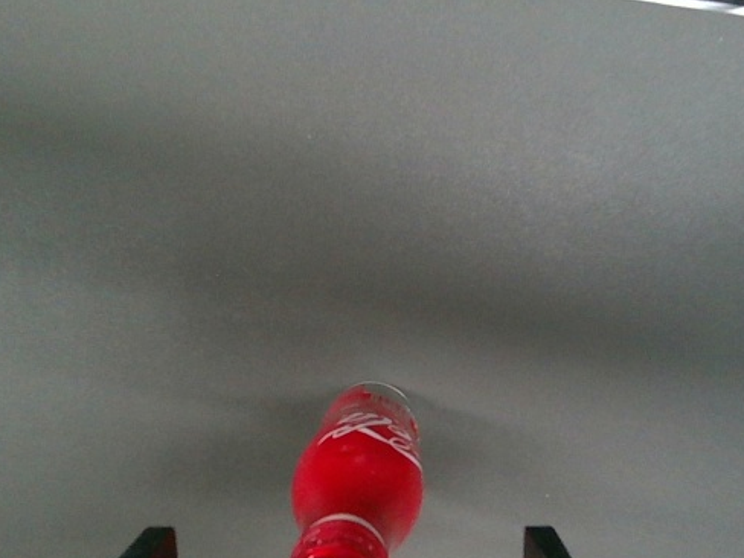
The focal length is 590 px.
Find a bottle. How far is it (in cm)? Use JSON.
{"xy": [359, 488], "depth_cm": 19.4}
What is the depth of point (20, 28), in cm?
32.2
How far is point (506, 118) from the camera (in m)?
0.320
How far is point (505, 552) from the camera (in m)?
0.341
